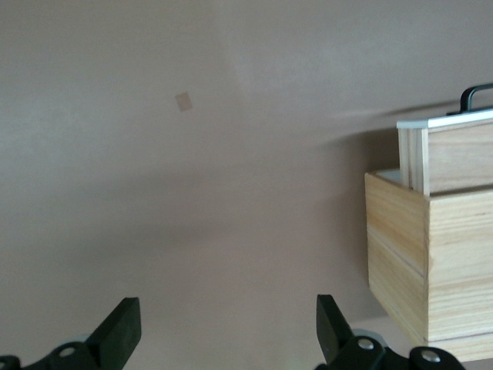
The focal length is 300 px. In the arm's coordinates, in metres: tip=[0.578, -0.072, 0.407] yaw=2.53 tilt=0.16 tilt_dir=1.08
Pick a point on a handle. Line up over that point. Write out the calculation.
Handle: at (466, 98)
Going straight down, the gripper lands at: (238, 168)
Error right in the image ≈ 0.304 m
Error up in the image ≈ 0.115 m
Image right, in the arm's axes = (cos(yaw), sin(yaw)) = (cos(2.53), sin(2.53)) = (-0.819, 0.574)
Image up, in the arm's axes = (-sin(yaw), cos(yaw)) = (-0.574, -0.819)
Move = error right × image right + error up × image up = 0.304 × (-0.819, 0.574) + 0.115 × (-0.574, -0.819) = (-0.315, 0.080) m
New position = tip + move = (0.578, -0.072) + (-0.315, 0.080) = (0.263, 0.008) m
Length of the move = √((-0.315)² + 0.080²) = 0.325 m
Already lined up (within 0.02 m)? 0.325 ≥ 0.02, so no
